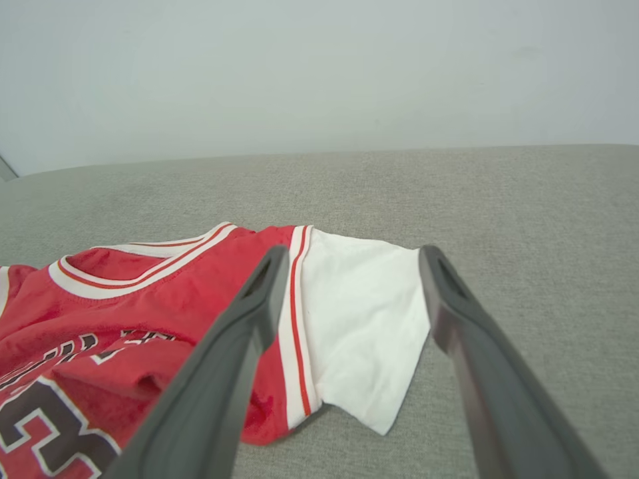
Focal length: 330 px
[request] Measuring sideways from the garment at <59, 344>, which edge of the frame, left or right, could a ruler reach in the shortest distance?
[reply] left
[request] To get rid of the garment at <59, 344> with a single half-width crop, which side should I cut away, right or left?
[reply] left
